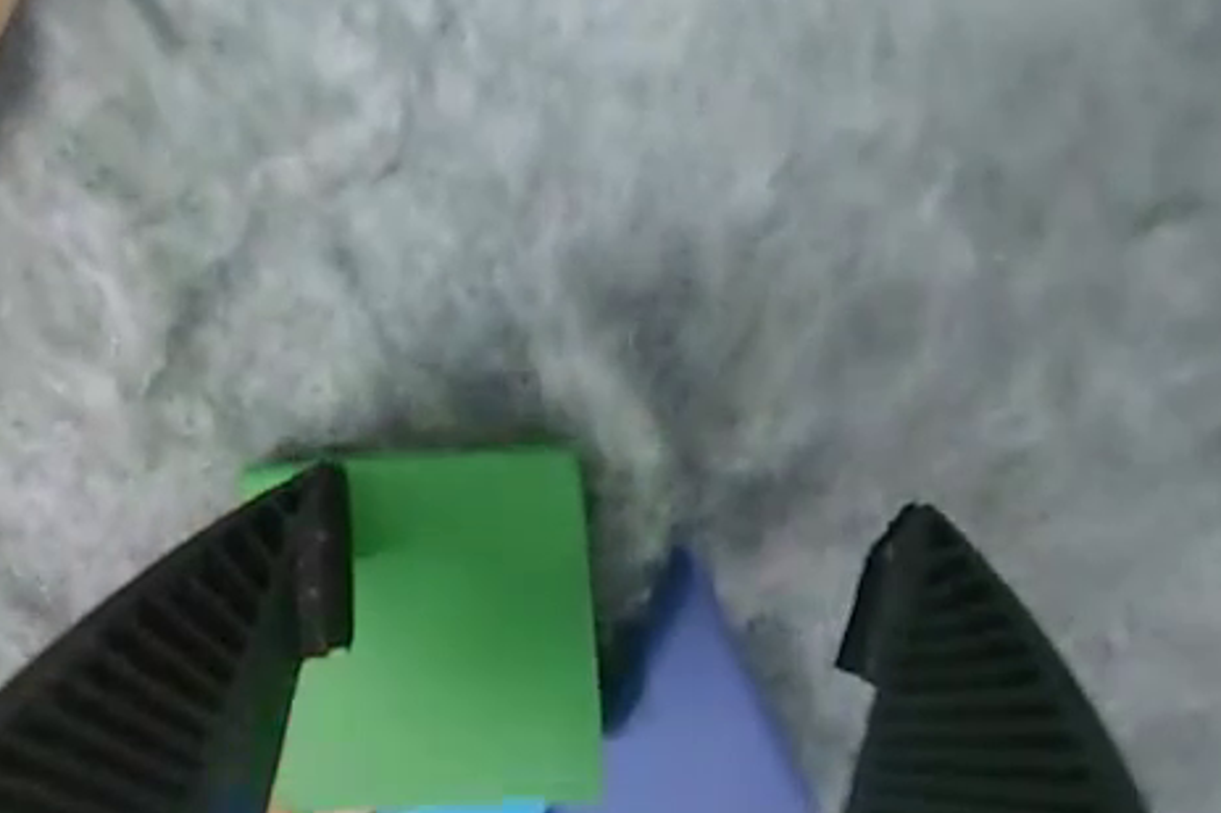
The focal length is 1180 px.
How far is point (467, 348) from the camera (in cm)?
12.2
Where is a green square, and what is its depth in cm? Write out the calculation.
Location: (461, 701)
Edge pixels: (423, 456), (439, 803)
Size in the image = sqrt((439 - 423)^2 + (803 - 456)^2) = 347 px
Real size: about 3.8 cm
Distance from the camera = focal length * real size / size in the image = 1180 * 3.8 / 347 = 12.9 cm
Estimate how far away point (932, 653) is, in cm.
9.8
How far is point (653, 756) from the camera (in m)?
0.135
